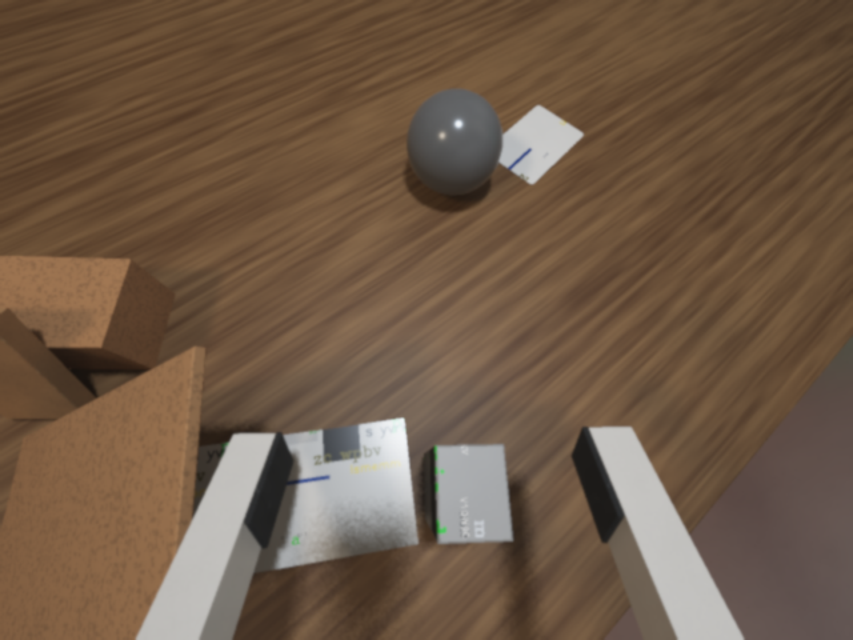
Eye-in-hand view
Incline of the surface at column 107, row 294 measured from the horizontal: 0°
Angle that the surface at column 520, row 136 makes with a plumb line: 90°
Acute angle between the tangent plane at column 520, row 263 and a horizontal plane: 0°
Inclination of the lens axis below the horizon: 68°
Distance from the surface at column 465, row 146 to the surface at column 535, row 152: 12 centimeters
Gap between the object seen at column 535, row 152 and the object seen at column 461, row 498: 23 centimeters
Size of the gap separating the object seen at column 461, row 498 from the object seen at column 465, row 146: 18 centimeters
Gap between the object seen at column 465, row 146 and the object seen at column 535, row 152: 2 centimeters
